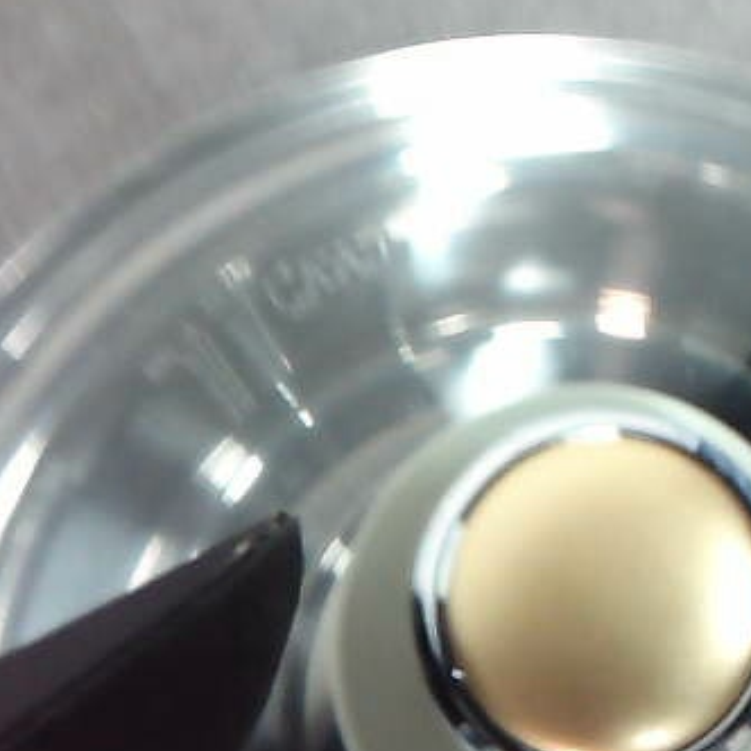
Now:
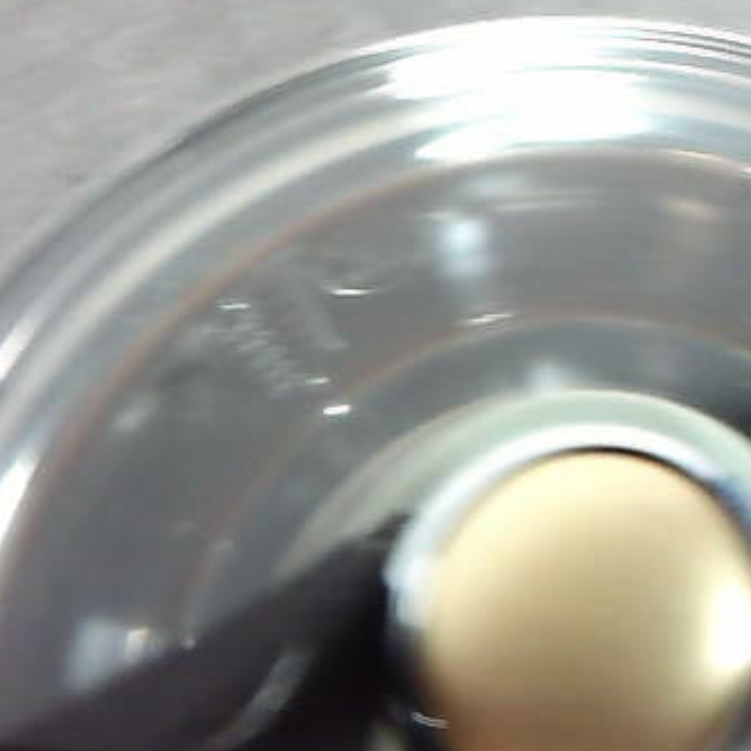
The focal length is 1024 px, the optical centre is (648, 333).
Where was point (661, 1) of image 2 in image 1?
[566, 15]
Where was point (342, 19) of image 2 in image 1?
[251, 50]
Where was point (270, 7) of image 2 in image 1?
[175, 43]
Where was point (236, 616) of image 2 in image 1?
on the gripper
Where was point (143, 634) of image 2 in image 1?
hidden
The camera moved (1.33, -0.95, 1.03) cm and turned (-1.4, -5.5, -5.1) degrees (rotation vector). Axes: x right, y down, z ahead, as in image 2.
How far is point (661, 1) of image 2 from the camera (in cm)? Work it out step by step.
Same point in image 1: (566, 15)
Lens distortion: small
With the camera's turn undone = (566, 15) rotated by (1.4, 5.5, 5.1) degrees = (694, -14)
Parallax in x = 694 − 661 = 33 px
Pixels from centre = 694 − 648 = 46 px
Depth = (focal length × move right − pixels from centre × move ahead) ÷ parallax = (1024 × 1.33 − 46 × 1.03) ÷ 33 = (1361.92 − 47.38) ÷ 33 = 1314.54 ÷ 33 = 39.8 cm
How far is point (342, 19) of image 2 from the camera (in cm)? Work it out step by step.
Same point in image 1: (251, 50)
Lens distortion: small
With the camera's turn undone = (251, 50) rotated by (1.4, 5.5, 5.1) degrees = (385, 3)
Parallax in x = 385 − 342 = 43 px
Pixels from centre = 385 − 648 = -263 px
Depth = (focal length × move right − pixels from centre × move ahead) ÷ parallax = (1024 × 1.33 − (-263) × 1.03) ÷ 43 = (1361.92 − (-270.89)) ÷ 43 = 1632.81 ÷ 43 = 38.0 cm
